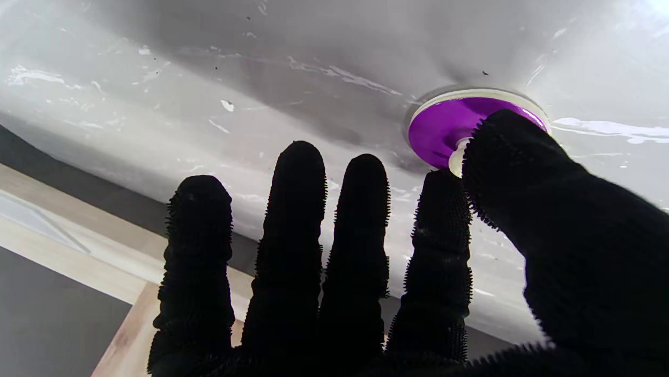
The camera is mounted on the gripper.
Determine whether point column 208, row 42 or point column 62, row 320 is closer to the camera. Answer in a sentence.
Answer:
Of point column 208, row 42 and point column 62, row 320, the one in front from the camera's view is point column 208, row 42.
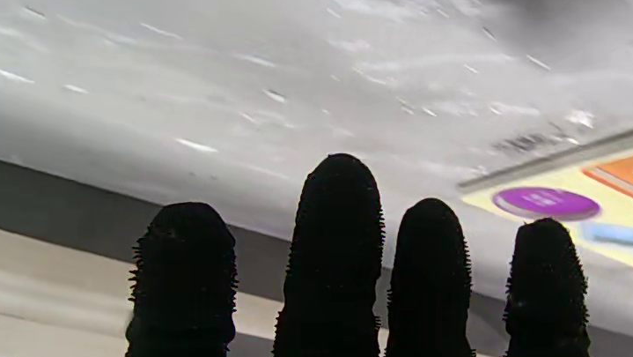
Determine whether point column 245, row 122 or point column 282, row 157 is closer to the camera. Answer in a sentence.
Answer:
Of point column 245, row 122 and point column 282, row 157, the one in front from the camera's view is point column 245, row 122.
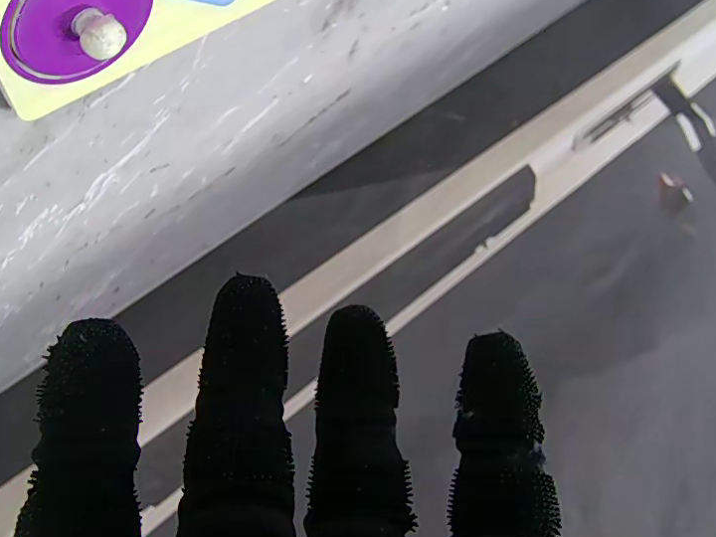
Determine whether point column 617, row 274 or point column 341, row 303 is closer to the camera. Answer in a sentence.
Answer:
Of point column 617, row 274 and point column 341, row 303, the one in front from the camera's view is point column 341, row 303.
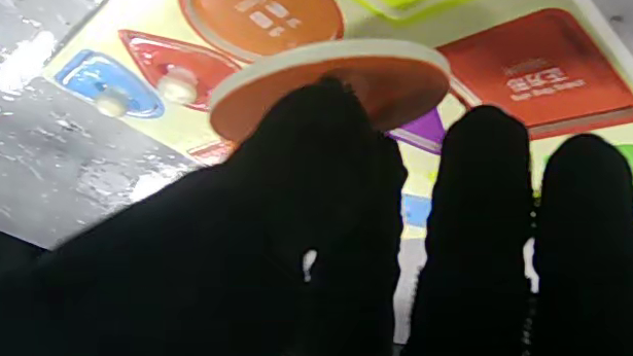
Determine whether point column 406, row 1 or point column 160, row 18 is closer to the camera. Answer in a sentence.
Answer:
Of point column 406, row 1 and point column 160, row 18, the one in front from the camera's view is point column 406, row 1.
